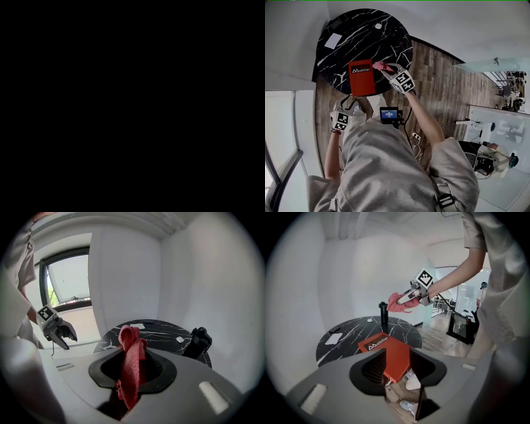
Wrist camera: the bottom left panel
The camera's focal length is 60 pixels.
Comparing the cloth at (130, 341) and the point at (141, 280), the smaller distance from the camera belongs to the cloth at (130, 341).
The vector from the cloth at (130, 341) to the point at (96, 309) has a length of 0.740 m.
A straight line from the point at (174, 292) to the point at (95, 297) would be 0.994 m long.
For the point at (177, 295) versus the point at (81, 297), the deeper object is the point at (81, 297).
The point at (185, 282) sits 0.545 m from the camera.
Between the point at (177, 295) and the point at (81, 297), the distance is 1.623 m.
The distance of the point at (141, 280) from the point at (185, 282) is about 0.565 m.
